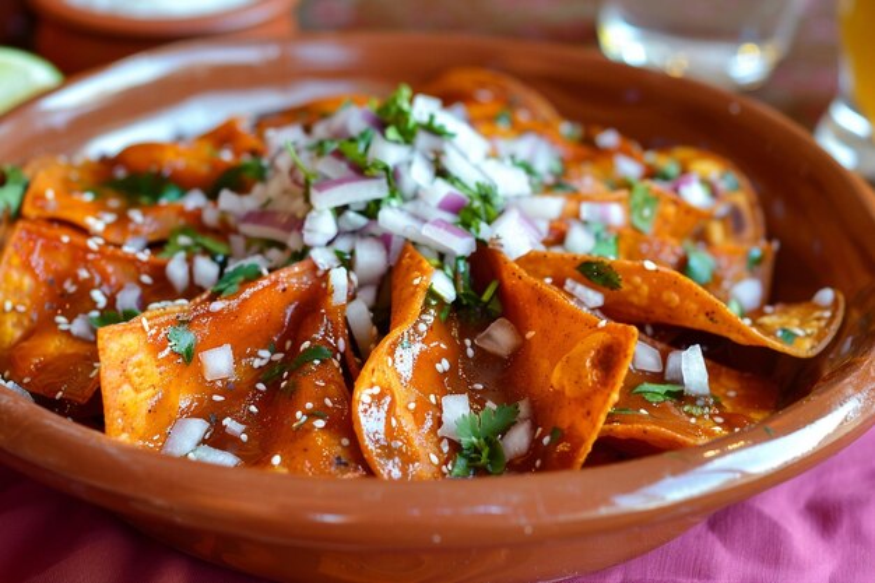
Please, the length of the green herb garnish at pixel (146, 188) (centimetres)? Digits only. 2.1
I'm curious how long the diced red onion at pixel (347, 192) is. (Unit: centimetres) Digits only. 1.8
